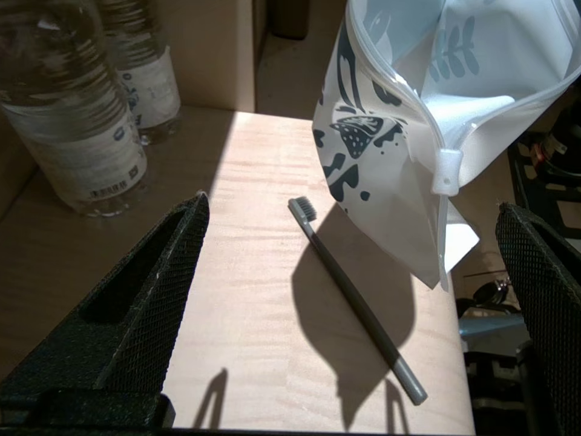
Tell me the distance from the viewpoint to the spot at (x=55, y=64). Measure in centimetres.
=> It's about 22 cm away.
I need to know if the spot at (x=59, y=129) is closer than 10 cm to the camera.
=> No.
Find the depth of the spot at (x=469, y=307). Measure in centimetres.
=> Roughly 84 cm from the viewpoint.
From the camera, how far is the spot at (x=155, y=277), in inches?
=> The spot at (x=155, y=277) sits about 4 in away.
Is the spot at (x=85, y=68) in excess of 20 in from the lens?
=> No.
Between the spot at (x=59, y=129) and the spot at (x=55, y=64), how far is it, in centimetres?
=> That's roughly 4 cm.
